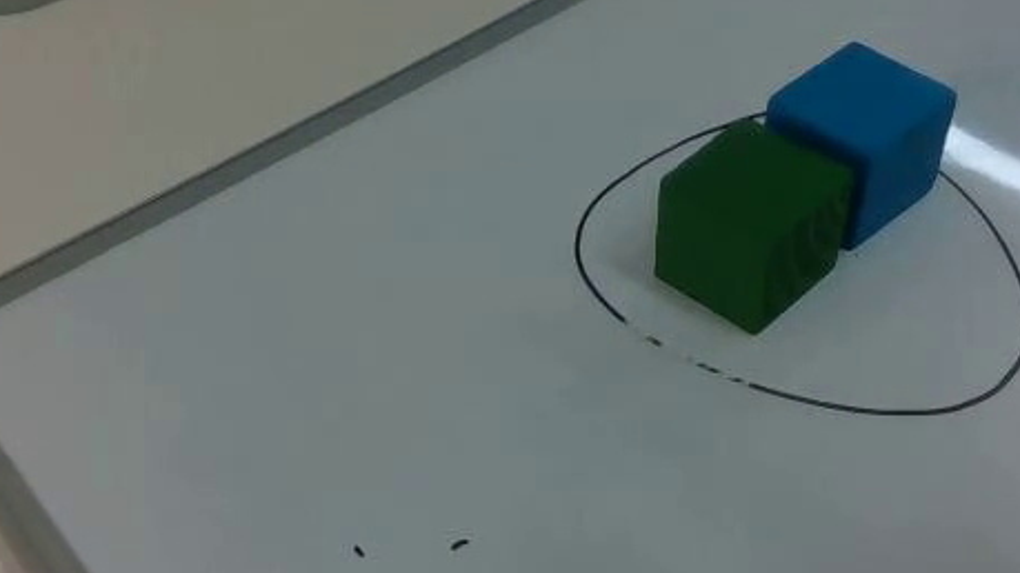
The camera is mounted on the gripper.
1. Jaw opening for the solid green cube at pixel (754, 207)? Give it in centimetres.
7.3
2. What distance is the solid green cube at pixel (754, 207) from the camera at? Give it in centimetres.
47.6
